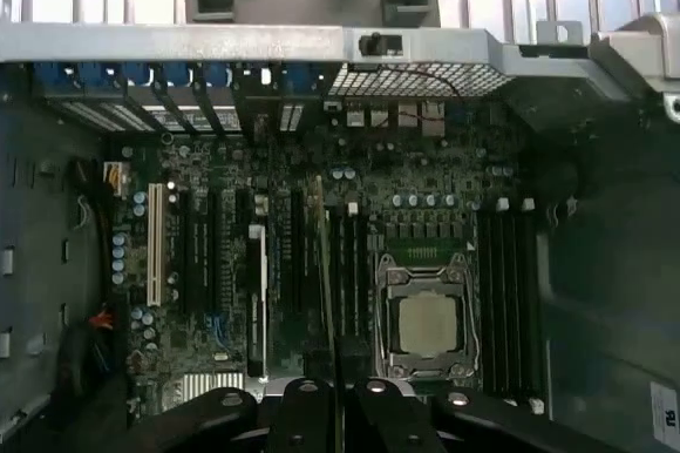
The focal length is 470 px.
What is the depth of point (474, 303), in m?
0.352
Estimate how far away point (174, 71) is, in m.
0.224
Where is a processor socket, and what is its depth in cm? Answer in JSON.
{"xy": [428, 317], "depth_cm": 34.2}
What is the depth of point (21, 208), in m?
0.229
